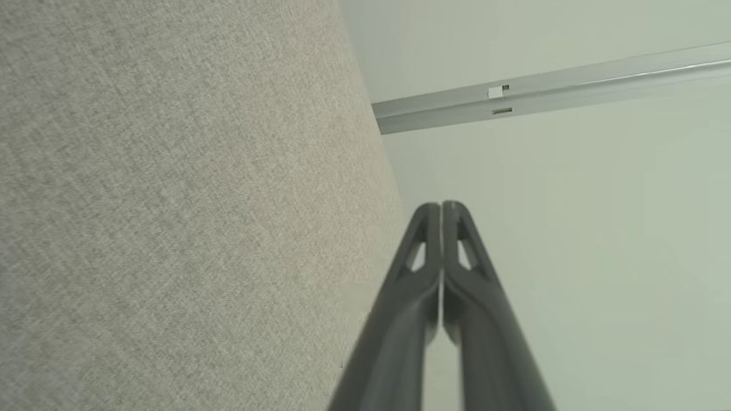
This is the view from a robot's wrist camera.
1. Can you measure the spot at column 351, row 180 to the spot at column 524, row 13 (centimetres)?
About 44.7 cm.
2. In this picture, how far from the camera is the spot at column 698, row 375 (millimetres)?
About 932 mm.
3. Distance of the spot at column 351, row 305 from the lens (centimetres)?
About 32.9 cm.
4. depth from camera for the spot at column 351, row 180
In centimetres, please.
About 35.7 cm.
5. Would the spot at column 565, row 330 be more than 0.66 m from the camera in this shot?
Yes.
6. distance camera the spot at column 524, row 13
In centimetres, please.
About 61.0 cm.
